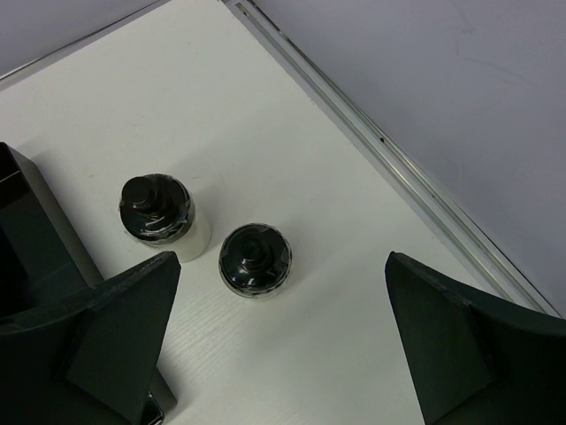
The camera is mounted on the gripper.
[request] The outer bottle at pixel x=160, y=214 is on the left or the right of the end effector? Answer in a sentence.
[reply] In the photo, the outer bottle at pixel x=160, y=214 is found to the left of the gripper.
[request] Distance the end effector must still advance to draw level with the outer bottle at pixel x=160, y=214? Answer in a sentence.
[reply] Only counting the approach direction, the outer bottle at pixel x=160, y=214 is forward of the fingertip plane by 9.5 centimetres.
